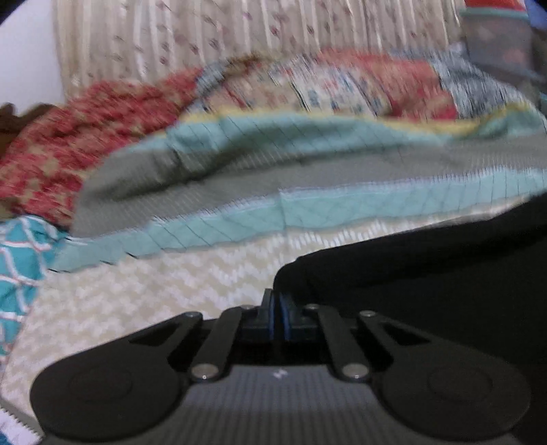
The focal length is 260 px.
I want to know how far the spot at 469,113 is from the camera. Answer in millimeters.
478 mm

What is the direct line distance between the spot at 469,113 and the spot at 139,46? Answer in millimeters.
1286 mm

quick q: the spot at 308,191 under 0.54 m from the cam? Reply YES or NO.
YES

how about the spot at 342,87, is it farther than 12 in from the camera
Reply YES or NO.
YES

